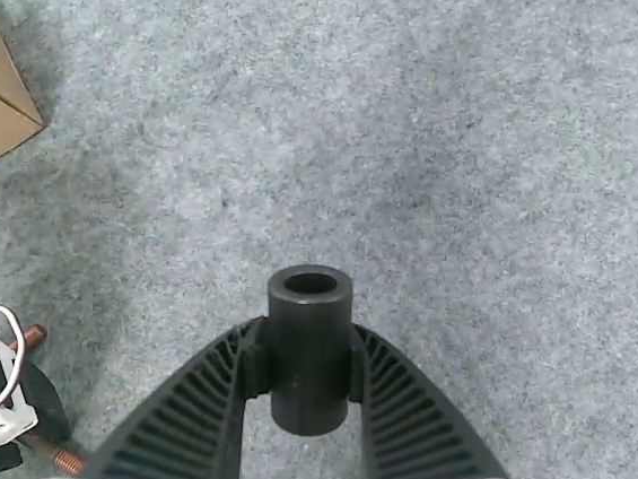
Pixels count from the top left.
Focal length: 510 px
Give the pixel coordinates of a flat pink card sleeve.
I can't spot any flat pink card sleeve.

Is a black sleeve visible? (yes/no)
Yes.

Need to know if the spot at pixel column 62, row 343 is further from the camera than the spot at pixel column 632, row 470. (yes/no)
Yes.

